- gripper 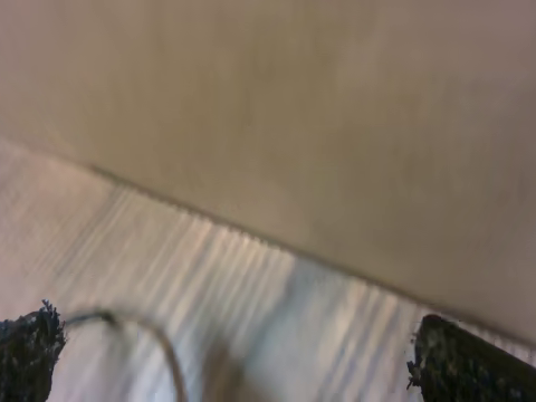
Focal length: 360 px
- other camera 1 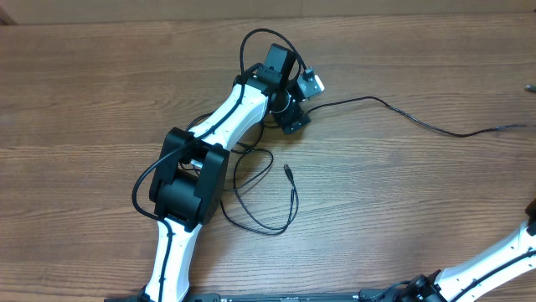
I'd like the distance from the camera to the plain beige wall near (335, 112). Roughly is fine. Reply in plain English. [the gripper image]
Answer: Depth: 9 centimeters.
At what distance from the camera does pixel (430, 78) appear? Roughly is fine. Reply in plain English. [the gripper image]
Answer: Its depth is about 7 centimeters.
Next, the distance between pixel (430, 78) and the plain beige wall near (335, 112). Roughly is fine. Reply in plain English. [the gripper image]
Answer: Around 2 centimeters, point to point.
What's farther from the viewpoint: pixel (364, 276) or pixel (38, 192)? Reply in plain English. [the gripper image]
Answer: Pixel (38, 192) is the farther one.
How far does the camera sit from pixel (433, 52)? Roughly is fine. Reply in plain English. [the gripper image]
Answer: Its depth is about 6 centimeters.
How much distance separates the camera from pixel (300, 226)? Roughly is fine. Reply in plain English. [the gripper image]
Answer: Its depth is about 16 centimeters.
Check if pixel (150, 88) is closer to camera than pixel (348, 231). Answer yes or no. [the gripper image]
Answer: yes
